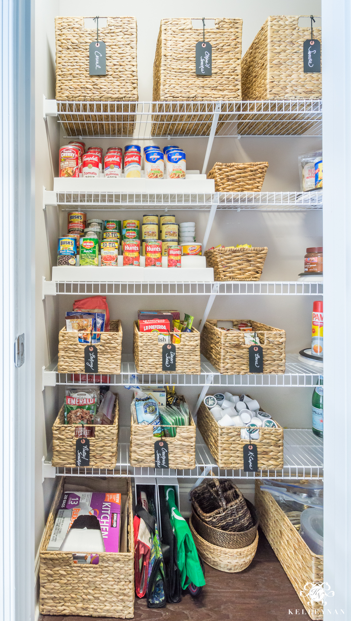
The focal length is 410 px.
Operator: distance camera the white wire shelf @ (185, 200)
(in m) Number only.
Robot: 1.62
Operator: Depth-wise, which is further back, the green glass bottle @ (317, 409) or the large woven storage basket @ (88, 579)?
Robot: green glass bottle
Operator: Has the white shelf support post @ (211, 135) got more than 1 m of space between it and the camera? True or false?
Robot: True
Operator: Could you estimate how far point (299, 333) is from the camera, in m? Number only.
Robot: 1.82
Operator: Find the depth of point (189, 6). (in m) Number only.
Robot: 1.73
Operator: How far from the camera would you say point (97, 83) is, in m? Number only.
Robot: 1.45
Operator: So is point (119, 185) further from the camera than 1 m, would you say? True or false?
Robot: True
